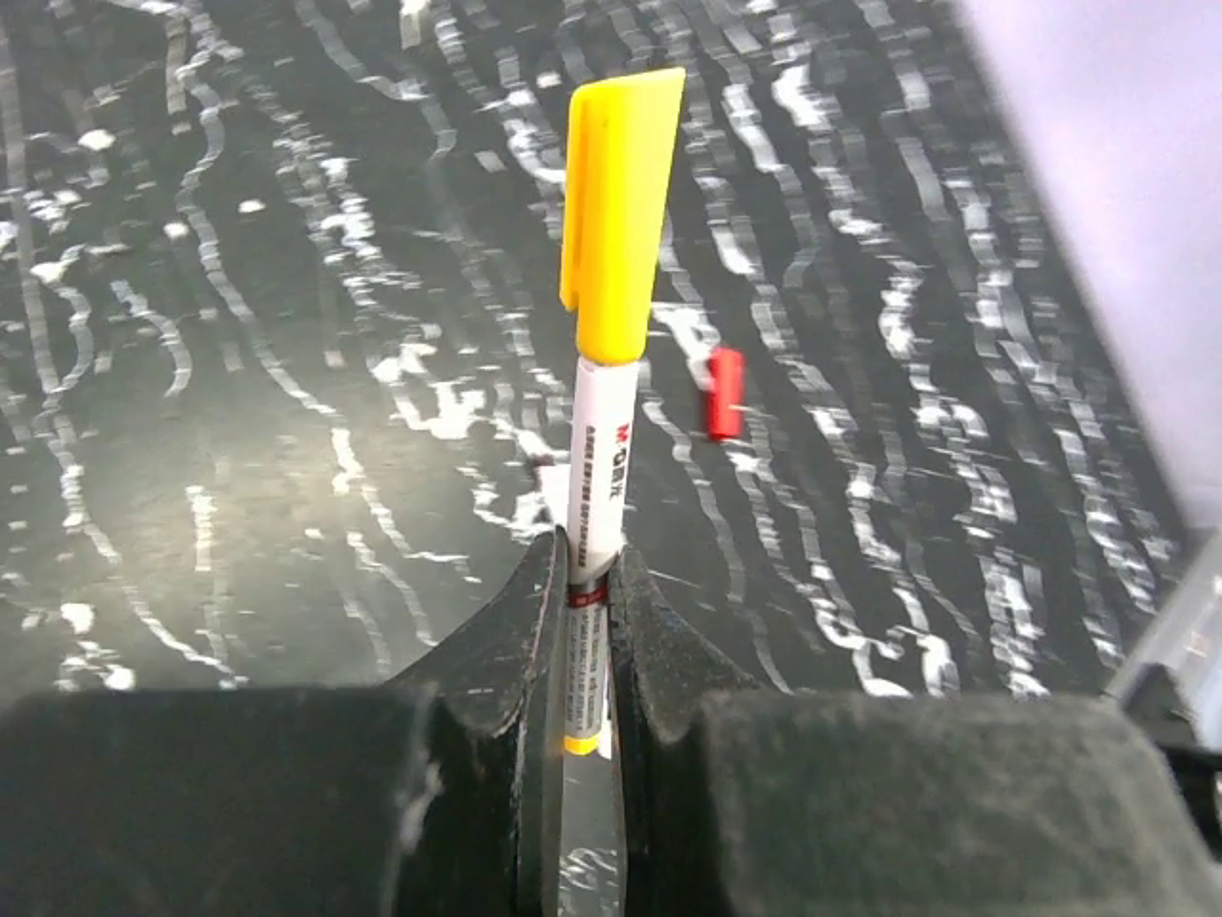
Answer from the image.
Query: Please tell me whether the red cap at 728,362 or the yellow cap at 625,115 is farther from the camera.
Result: The red cap
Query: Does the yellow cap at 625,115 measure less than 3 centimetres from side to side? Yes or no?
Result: Yes
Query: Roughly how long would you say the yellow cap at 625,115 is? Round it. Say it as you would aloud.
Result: Four centimetres
